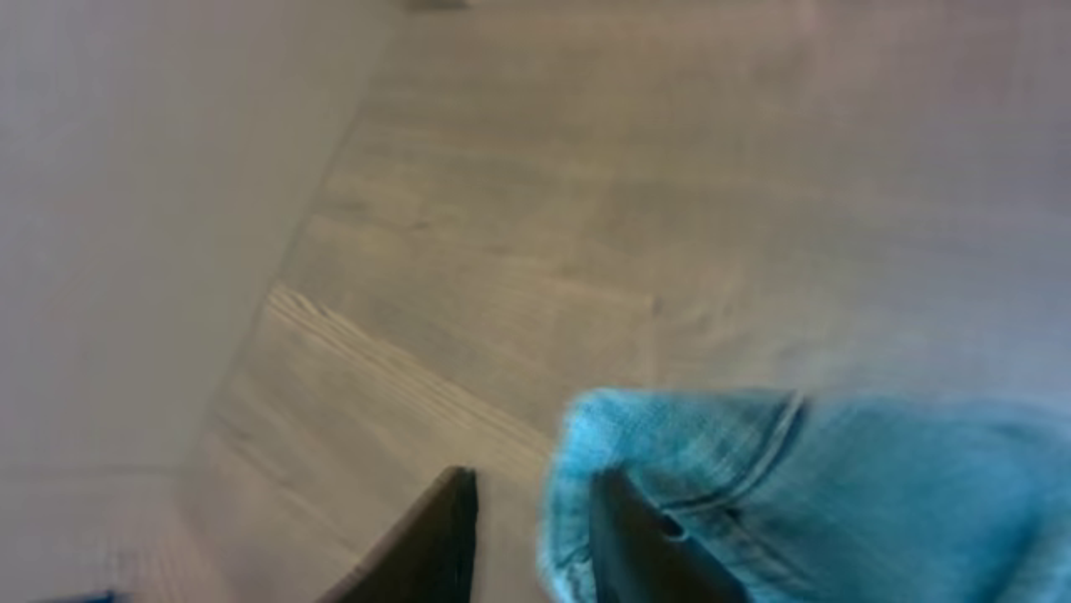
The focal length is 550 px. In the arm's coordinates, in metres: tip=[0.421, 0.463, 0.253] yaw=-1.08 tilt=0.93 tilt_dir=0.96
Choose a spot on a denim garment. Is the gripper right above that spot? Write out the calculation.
Denim garment: pixel (787, 486)
Spot straight below the gripper: (767, 506)
Offset right in the image ≈ 0.011 m
Offset up in the image ≈ 0.010 m
Image right, in the arm's axes = (cos(yaw), sin(yaw)) = (cos(-1.08), sin(-1.08)) = (0.471, -0.882)
Image up, in the arm's axes = (-sin(yaw), cos(yaw)) = (0.882, 0.471)
Move = offset right × image right + offset up × image up = 0.011 × (0.471, -0.882) + 0.010 × (0.882, 0.471) = (0.014, -0.005) m
Target = tip + move = (0.421, 0.463) + (0.014, -0.005) = (0.435, 0.458) m
Length of the move = √(0.014² + (-0.005)²) = 0.015 m
Lined up (within 0.02 m)? 0.015 < 0.02, so yes
